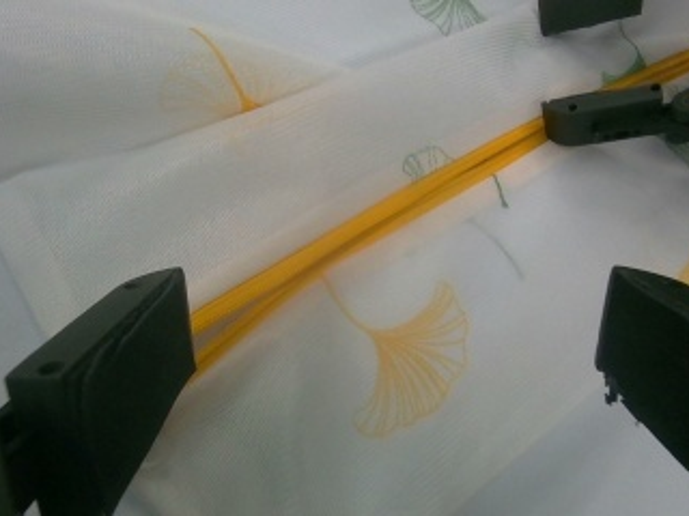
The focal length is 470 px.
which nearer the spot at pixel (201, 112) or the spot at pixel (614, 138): the spot at pixel (201, 112)
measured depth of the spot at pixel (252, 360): 13.7 centimeters
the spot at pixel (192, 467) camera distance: 12.6 centimeters
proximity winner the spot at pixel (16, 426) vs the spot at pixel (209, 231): the spot at pixel (16, 426)
